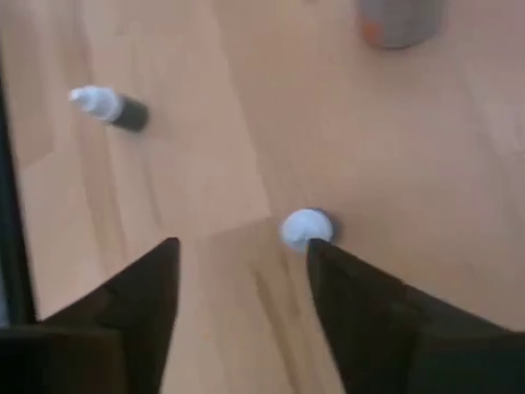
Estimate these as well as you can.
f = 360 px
Is the small bottle at (x=124, y=113)'s width bigger than 4 centimeters? Answer in JSON.

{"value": false}

Would you mind estimating how wide the white cap at (x=100, y=102) is? Report lengths in centimeters. Answer in JSON.

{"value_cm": 1.4}

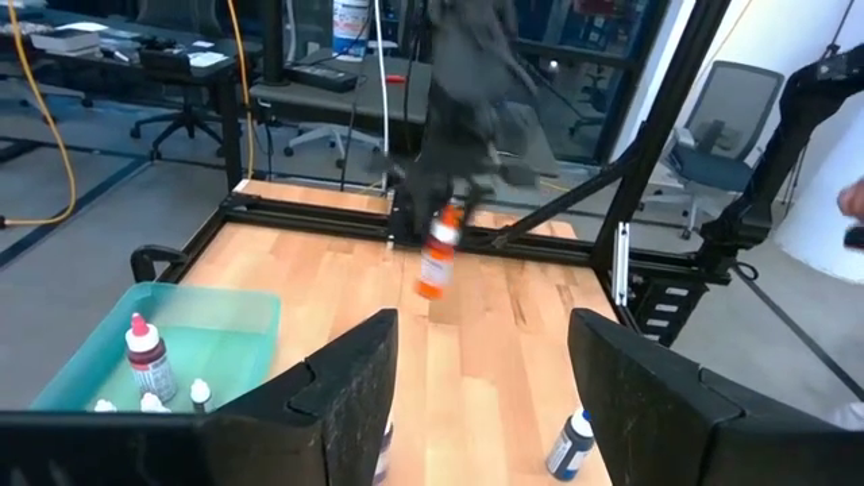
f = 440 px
Is the red-orange bottle at (x=439, y=247)'s width bigger than 7 centimeters? Answer in JSON.

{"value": false}

